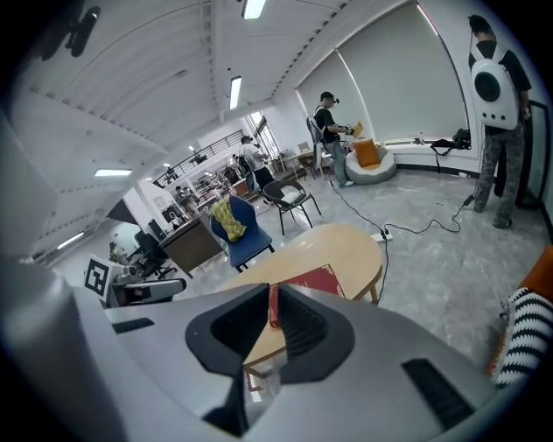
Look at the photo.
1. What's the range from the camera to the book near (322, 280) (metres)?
0.46 m.
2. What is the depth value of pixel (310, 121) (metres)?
1.73 m.
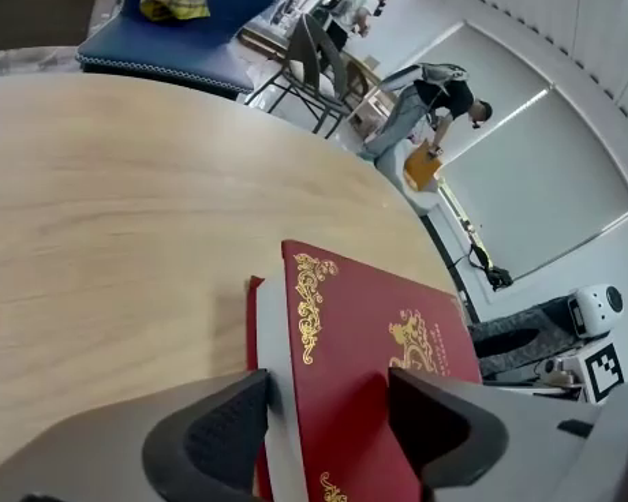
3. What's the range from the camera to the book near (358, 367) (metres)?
0.10 m.
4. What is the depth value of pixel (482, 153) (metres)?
2.01 m.
